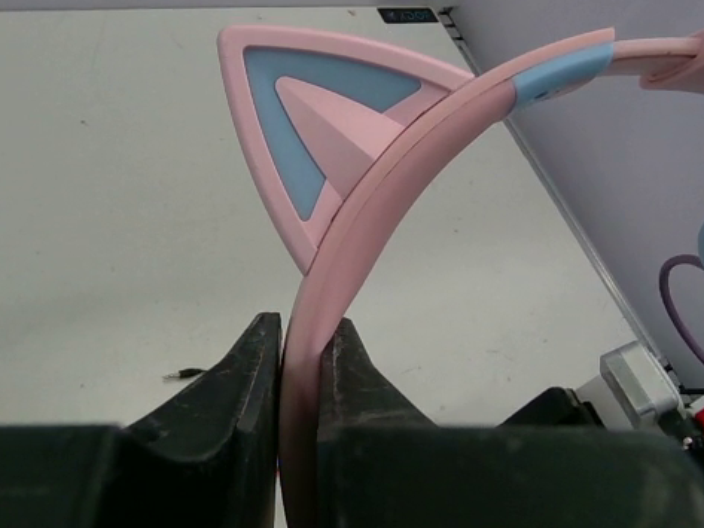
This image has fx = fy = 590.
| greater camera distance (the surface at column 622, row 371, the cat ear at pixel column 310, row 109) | the surface at column 622, row 371 |
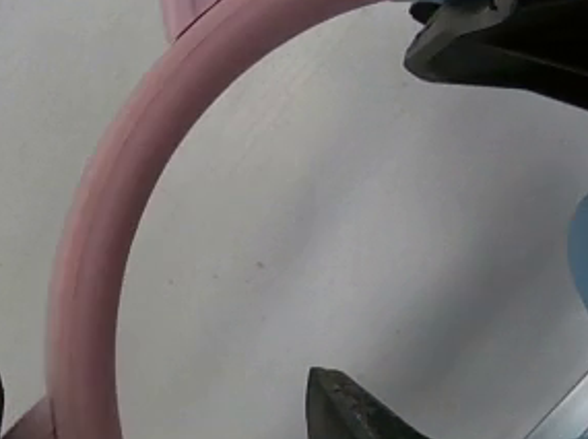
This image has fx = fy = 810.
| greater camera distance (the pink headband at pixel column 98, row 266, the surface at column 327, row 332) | the surface at column 327, row 332 |
